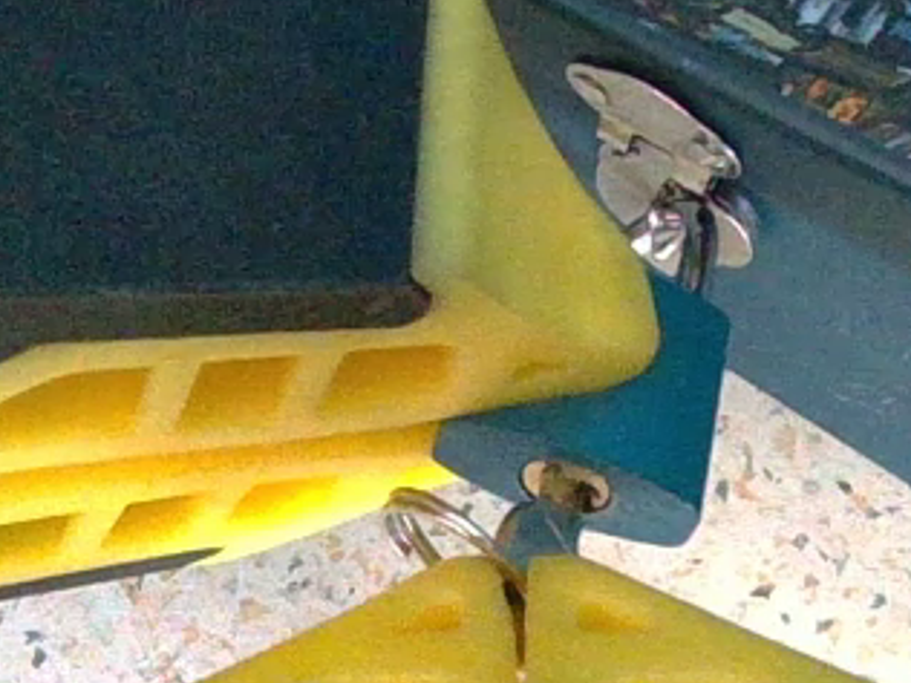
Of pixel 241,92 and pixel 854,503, pixel 854,503 is lower.
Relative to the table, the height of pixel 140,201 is 4.5 in.
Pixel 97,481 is 3.5 in above the table.
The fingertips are 2.7 in off the table.
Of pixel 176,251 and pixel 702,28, pixel 176,251 is higher.
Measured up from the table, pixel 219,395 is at 3.7 in.
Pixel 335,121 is 4.1 in above the table.
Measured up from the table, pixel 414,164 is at 4.0 in.
